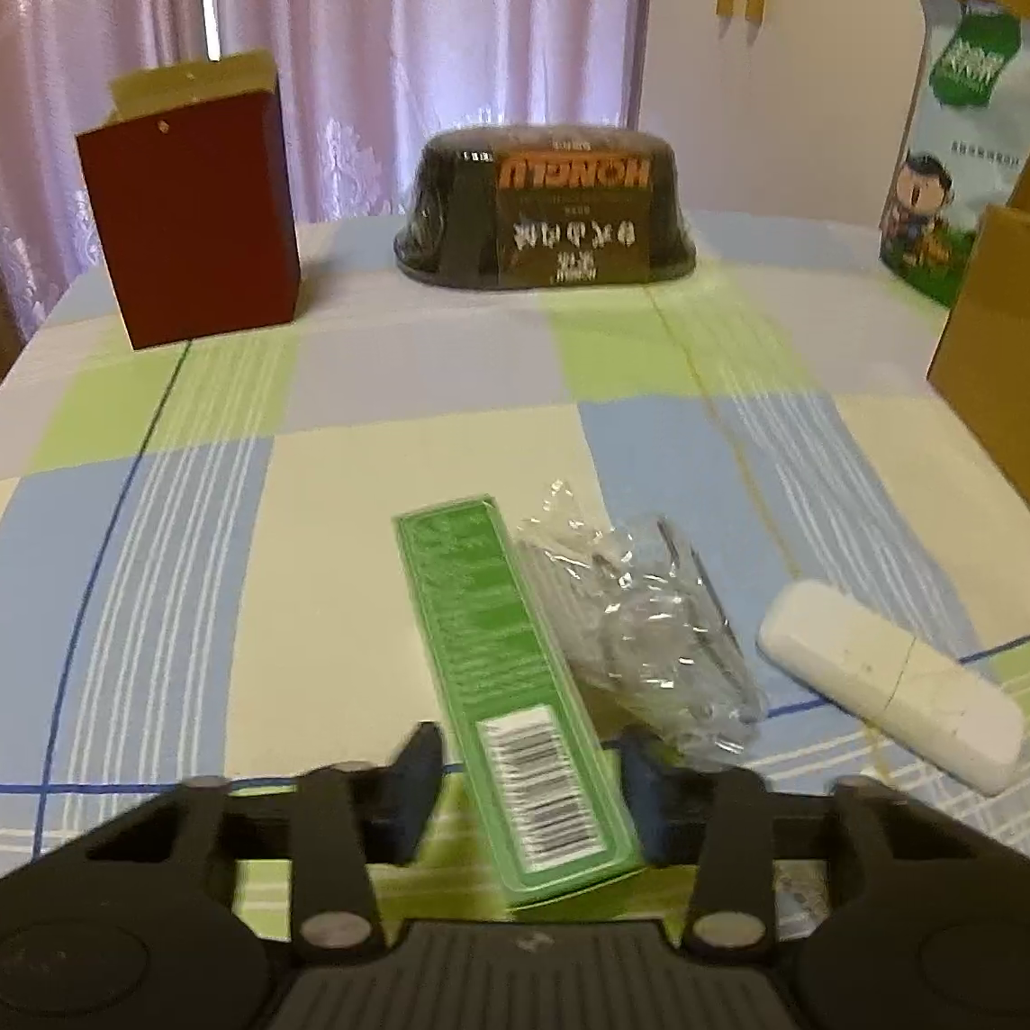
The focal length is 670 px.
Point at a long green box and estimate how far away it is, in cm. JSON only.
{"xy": [514, 667], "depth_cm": 15.9}
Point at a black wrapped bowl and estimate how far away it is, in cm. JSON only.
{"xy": [550, 208], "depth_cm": 36.3}
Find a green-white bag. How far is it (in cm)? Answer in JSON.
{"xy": [964, 154], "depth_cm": 35.3}
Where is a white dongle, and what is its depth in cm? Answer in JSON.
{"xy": [892, 685], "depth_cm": 20.4}
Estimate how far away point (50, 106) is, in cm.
78.2
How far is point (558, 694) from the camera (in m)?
0.155
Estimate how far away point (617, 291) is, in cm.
39.8
